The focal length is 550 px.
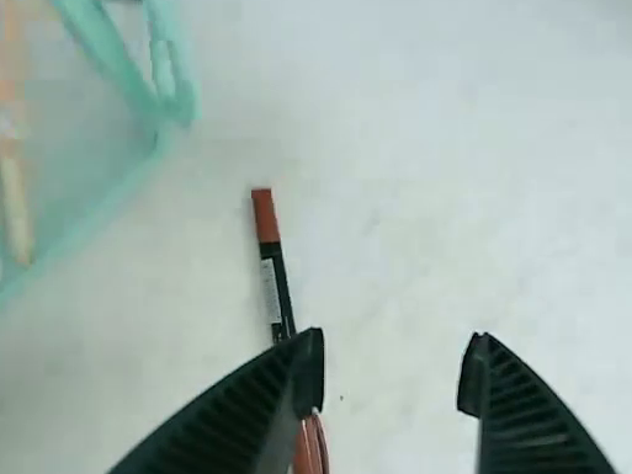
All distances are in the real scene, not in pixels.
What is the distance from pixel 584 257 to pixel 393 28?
0.144 metres

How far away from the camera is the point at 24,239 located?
244mm

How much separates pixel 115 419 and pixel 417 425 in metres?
0.127

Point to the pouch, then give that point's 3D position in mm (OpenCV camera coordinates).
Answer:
[81, 147], at (-102, -39, 253)

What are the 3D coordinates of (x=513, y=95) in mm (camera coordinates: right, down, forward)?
(97, -70, 270)

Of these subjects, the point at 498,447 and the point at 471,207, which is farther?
the point at 471,207

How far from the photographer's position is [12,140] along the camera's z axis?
0.252 m

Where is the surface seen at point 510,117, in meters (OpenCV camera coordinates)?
(0.095, -0.058, 0.268)

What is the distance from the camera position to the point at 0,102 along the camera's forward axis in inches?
10.02

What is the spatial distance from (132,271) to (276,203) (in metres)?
0.068

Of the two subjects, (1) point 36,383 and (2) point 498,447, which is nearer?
(2) point 498,447

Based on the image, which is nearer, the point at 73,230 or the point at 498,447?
the point at 498,447

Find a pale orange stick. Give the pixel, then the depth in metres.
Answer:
[8,197], 0.247 metres

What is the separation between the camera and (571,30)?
279mm

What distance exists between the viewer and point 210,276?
0.806 feet

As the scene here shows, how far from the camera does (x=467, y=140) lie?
265mm

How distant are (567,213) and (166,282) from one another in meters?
0.188

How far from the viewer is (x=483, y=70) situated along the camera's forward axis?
0.892 feet

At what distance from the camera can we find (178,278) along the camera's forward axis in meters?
0.245

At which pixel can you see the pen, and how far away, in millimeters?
(275, 287), 243 millimeters
